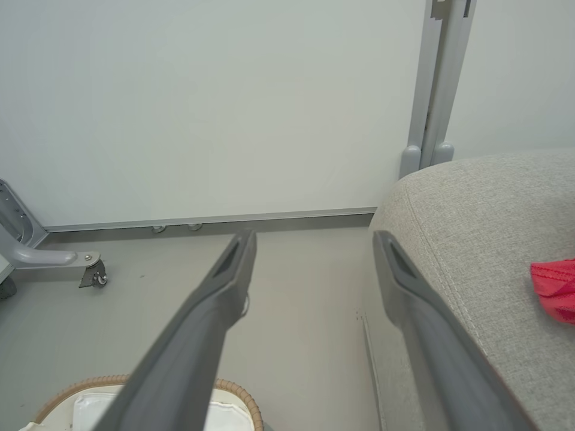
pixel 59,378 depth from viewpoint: 58.9 centimetres
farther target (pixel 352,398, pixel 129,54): Pixel 129,54
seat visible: 1
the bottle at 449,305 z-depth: Not in frame
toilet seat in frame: 0
